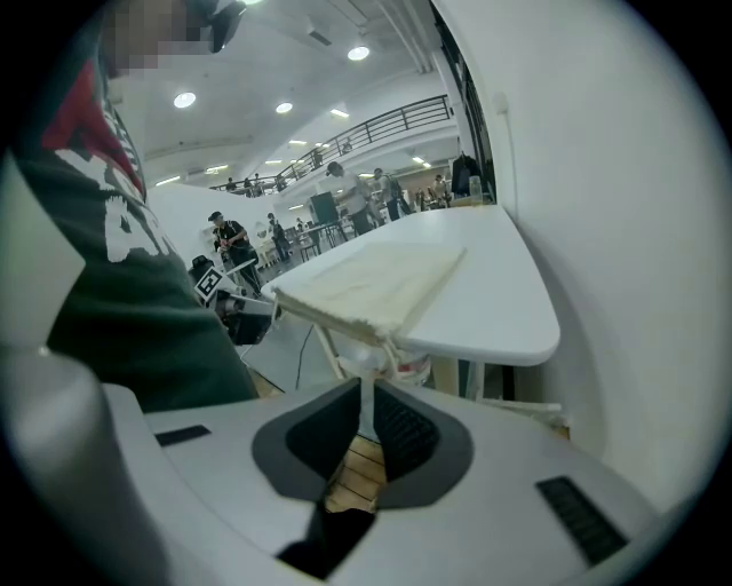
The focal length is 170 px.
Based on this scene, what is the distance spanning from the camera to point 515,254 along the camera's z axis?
341 mm

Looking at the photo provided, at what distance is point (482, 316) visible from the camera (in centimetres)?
23.1

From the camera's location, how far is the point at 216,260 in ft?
12.833

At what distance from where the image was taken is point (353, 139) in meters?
5.293

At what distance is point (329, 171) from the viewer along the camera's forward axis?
8.804ft

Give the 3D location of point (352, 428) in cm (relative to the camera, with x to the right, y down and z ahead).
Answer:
(-0.9, 9.2, 9.5)

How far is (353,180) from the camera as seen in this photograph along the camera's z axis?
2736 millimetres

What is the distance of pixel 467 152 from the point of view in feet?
10.903

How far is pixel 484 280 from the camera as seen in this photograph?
0.295 m

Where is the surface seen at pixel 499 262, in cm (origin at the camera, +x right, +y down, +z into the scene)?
(28.1, -5.5, 31.0)

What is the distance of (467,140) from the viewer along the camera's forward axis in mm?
3143

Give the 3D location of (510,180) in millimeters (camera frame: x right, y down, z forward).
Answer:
(791, -595, 685)

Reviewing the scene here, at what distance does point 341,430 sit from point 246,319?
0.312 metres
